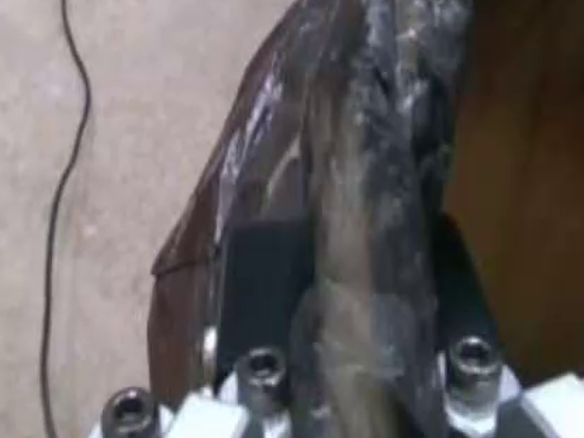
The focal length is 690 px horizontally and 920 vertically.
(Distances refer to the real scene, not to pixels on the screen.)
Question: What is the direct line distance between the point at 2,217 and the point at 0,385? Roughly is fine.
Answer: 19 centimeters

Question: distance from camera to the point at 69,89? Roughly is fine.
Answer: 93 centimeters

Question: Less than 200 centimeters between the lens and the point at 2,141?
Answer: Yes

